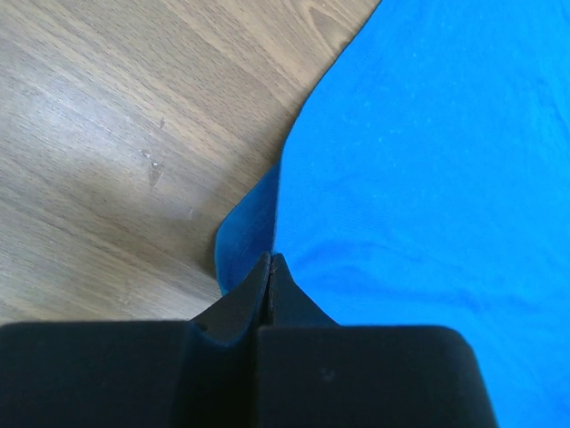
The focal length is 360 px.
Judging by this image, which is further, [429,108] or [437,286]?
[437,286]

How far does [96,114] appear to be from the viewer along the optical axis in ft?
0.524

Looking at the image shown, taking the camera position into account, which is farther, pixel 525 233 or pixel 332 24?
pixel 525 233

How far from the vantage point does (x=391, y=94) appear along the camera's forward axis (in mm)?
238

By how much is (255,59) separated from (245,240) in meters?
0.099

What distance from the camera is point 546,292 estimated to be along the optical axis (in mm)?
366

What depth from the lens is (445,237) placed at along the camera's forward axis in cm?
27.7

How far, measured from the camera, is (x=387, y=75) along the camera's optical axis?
23.5 cm

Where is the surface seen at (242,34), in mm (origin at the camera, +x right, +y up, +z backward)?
(-22, 96, -189)

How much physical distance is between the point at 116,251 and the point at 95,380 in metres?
0.153

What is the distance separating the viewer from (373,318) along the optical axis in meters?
0.245

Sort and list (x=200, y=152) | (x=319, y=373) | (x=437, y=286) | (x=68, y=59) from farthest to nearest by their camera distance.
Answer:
(x=437, y=286), (x=200, y=152), (x=68, y=59), (x=319, y=373)

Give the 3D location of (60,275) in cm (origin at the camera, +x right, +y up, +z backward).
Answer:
(-10.1, -2.8, -15.9)

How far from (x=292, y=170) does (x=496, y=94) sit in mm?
207

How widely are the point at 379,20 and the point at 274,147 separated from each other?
114 millimetres

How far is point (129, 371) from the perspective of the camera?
30mm

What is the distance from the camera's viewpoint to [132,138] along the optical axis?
0.551 ft

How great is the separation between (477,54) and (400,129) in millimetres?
104

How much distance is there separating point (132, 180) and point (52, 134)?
0.037 metres

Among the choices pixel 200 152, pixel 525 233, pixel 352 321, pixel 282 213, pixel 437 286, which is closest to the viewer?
pixel 200 152

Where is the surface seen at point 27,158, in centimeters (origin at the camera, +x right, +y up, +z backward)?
(-10.9, 2.3, -14.9)

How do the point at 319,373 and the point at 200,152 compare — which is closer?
the point at 319,373

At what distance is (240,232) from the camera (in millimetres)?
195
